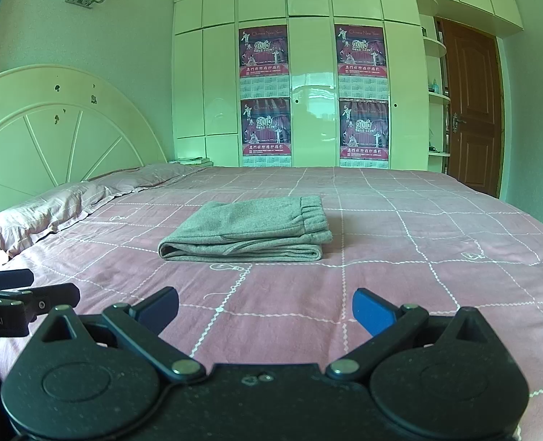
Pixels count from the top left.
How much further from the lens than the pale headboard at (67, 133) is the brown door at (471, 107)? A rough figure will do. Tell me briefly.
Just about 0.9 meters.
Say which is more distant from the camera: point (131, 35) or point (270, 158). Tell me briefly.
The farther one is point (270, 158).
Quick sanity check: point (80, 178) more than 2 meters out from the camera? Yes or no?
No
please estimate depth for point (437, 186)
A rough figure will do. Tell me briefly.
I'd say 1.0 meters.
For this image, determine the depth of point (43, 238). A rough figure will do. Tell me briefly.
Roughly 0.6 meters.
